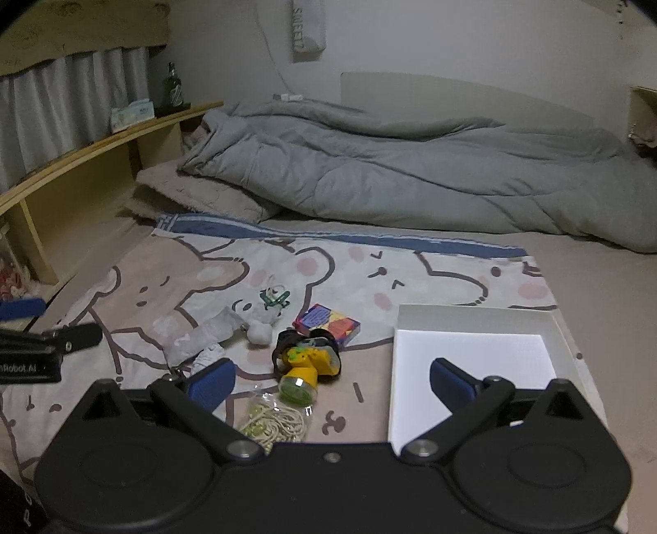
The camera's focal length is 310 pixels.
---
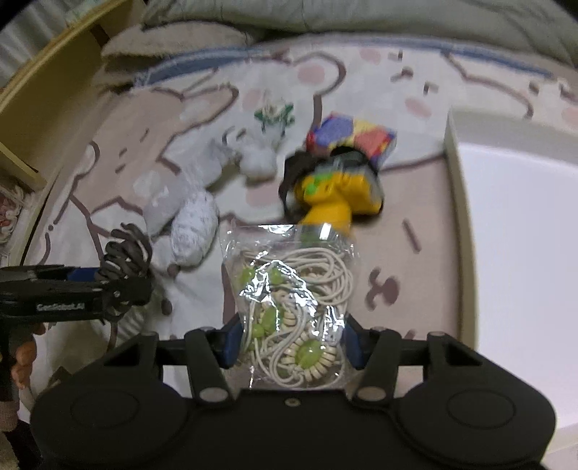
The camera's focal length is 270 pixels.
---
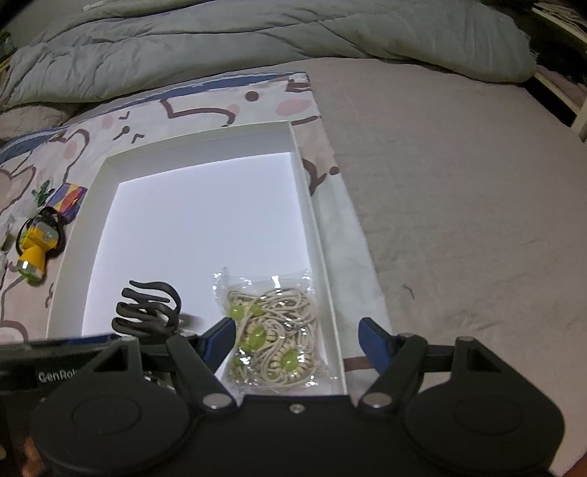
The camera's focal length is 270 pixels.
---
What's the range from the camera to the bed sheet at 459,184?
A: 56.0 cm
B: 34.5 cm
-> B: 34.5 cm
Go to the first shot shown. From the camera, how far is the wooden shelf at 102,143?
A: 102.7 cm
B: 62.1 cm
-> B: 62.1 cm
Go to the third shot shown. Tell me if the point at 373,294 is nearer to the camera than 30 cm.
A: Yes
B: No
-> A: Yes
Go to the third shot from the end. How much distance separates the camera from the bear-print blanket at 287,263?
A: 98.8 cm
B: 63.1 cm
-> B: 63.1 cm
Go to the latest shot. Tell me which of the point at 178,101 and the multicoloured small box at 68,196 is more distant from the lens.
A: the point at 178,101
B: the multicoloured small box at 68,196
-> A: the point at 178,101
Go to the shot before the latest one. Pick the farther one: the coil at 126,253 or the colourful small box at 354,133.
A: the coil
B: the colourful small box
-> B: the colourful small box
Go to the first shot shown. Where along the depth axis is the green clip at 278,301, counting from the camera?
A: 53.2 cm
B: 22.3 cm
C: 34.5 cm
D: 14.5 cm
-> A: 53.2 cm
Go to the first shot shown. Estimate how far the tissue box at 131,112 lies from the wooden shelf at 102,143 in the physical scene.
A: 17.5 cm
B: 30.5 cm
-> B: 30.5 cm
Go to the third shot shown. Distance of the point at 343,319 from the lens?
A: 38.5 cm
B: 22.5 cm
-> B: 22.5 cm
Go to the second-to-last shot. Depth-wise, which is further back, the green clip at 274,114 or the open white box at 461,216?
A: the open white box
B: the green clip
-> B: the green clip
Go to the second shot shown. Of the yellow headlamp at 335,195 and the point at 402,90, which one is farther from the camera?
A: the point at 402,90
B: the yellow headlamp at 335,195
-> A: the point at 402,90
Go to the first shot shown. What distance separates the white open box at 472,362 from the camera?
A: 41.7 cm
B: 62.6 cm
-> A: 41.7 cm
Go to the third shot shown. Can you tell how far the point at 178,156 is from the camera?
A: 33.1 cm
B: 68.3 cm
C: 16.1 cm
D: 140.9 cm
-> A: 33.1 cm
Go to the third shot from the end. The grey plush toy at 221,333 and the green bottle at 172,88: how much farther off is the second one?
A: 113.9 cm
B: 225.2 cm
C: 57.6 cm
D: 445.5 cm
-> C: 57.6 cm
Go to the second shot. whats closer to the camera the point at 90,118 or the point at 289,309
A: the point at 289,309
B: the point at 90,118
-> A: the point at 289,309
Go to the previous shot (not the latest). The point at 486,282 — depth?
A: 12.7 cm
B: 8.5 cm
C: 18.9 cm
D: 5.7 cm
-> C: 18.9 cm
